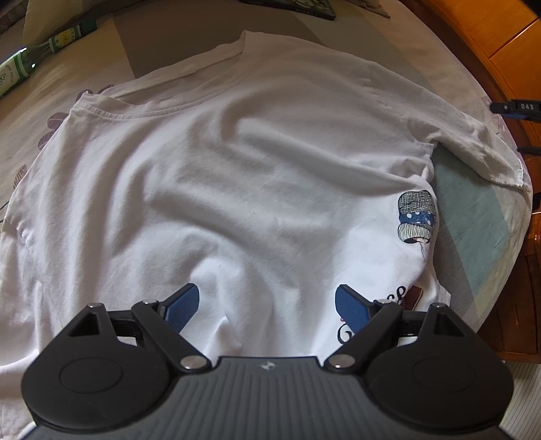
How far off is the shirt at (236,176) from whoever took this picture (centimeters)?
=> I'd say 19.9 cm.
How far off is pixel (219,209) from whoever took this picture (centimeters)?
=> I'd say 18.7 cm.
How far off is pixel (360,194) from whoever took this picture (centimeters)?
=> I'd say 21.7 cm.
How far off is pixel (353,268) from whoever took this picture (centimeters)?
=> I'd say 19.6 cm.
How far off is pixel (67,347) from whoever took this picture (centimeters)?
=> I'd say 5.2 cm.
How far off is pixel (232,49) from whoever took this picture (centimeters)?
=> I'd say 23.3 cm.
